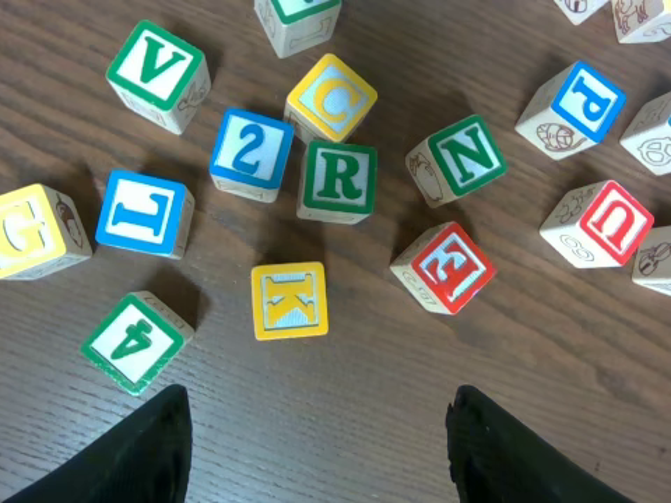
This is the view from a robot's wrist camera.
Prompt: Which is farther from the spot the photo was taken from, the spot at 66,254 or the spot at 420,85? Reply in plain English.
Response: Measured from the camera, the farther of the spot at 66,254 and the spot at 420,85 is the spot at 420,85.

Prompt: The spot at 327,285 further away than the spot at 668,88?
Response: No.

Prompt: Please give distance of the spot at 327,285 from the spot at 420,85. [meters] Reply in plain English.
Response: The Euclidean distance from the spot at 327,285 to the spot at 420,85 measures 0.113 meters.

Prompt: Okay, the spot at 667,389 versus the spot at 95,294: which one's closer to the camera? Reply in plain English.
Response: Of the two, the spot at 667,389 and the spot at 95,294, the one nearest the camera is the spot at 95,294.

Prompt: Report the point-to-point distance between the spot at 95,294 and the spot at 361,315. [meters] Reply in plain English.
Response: The vector from the spot at 95,294 to the spot at 361,315 has a length of 0.123 meters.

